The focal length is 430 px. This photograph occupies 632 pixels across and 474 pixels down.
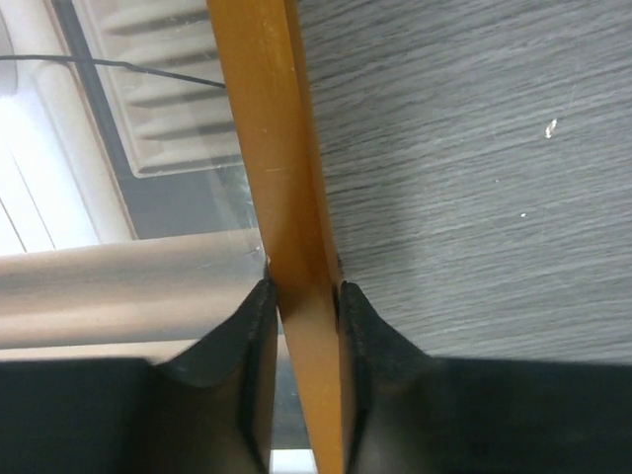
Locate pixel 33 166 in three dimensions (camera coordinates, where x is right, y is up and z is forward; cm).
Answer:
(-10.0, 2.5, 14.9)

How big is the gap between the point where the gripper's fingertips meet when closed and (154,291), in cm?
6.3

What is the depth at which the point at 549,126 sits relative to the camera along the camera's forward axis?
0.392ft

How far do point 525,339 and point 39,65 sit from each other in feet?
0.61

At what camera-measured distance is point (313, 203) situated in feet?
0.40

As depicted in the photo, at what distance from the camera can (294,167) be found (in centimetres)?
11.6

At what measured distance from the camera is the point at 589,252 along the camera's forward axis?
0.441 ft

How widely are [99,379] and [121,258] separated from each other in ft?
0.46

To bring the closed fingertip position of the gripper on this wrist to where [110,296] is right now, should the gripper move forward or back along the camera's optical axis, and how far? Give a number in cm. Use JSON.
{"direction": "forward", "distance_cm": 2.2}

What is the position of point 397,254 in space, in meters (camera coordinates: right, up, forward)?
(0.027, -0.006, 0.144)

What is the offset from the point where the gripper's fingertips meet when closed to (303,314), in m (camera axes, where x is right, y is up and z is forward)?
(-0.001, -0.006, -0.010)

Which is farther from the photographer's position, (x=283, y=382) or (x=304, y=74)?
(x=283, y=382)

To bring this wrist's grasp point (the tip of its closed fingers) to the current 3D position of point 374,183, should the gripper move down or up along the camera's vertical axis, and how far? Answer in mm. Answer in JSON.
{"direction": "up", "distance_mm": 36}

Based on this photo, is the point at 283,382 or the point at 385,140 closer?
the point at 385,140

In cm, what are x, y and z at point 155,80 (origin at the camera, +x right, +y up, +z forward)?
(-4.9, 4.8, 13.1)

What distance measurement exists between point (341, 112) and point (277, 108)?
0.02 m

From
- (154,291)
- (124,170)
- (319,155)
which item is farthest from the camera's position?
(154,291)

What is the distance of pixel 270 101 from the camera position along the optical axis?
109mm

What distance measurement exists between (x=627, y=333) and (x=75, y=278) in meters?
0.21

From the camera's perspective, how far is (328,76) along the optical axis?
0.12 metres

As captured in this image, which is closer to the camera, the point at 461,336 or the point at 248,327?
the point at 248,327

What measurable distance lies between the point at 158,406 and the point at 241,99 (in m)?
0.08

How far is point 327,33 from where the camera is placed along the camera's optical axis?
0.388 ft

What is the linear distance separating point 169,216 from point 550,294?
0.440 feet

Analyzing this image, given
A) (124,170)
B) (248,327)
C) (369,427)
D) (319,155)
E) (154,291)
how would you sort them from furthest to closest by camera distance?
(154,291)
(124,170)
(319,155)
(248,327)
(369,427)

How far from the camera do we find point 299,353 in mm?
146

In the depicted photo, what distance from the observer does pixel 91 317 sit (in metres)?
0.18
